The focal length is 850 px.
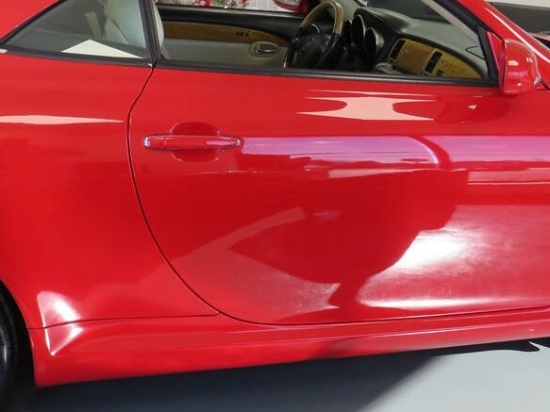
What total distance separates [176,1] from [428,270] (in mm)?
1746

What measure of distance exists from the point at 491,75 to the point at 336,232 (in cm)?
61

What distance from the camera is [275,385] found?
252cm

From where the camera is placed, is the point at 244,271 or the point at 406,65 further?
the point at 406,65

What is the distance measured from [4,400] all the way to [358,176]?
1087 mm

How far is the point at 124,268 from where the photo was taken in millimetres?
2006

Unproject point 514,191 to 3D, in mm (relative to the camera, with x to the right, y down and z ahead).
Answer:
(617, -33, 2256)

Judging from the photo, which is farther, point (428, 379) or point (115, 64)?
point (428, 379)

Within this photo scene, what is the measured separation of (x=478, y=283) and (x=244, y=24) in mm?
1462

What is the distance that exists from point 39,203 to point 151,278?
333 millimetres

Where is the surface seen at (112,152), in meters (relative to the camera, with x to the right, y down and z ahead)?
(-0.37, -0.12, 1.91)

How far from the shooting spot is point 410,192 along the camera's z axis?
217 cm

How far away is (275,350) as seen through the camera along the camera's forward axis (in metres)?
2.24

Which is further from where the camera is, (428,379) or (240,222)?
(428,379)

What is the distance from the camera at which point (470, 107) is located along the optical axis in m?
2.24

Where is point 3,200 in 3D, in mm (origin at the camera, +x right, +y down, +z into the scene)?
(-601, -13, 1849)

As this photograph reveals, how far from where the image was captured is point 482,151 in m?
2.21

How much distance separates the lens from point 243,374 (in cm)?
256

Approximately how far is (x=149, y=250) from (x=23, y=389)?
72 cm

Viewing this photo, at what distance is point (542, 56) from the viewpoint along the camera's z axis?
2.39m

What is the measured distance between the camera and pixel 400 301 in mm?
2308
